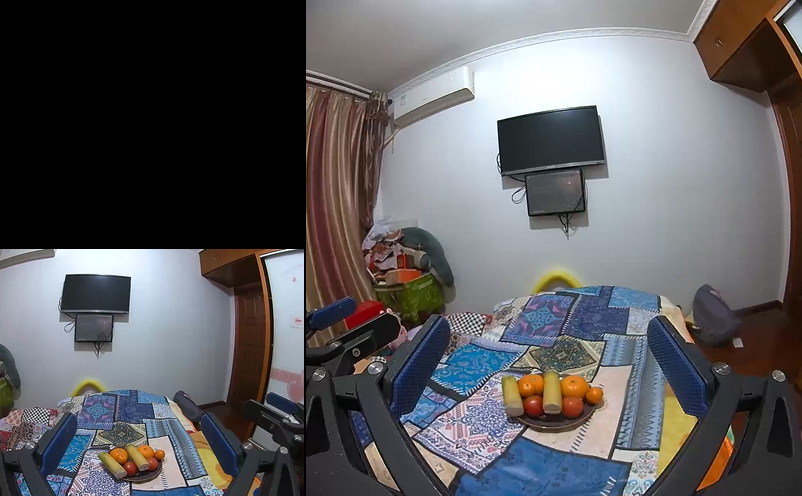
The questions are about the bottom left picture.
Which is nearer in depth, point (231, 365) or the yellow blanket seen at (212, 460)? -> Pretty sure it's the yellow blanket seen at (212, 460).
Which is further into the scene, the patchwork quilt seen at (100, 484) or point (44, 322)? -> Point (44, 322) sits farther back.
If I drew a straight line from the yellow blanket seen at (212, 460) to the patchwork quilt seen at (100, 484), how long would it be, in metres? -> My estimate is 0.39 m.
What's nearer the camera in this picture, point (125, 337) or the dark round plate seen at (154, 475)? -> Pretty sure it's the dark round plate seen at (154, 475).
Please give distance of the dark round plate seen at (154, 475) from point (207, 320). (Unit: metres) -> Close to 2.04 m.
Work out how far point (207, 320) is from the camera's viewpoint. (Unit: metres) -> It's about 1.95 m away.
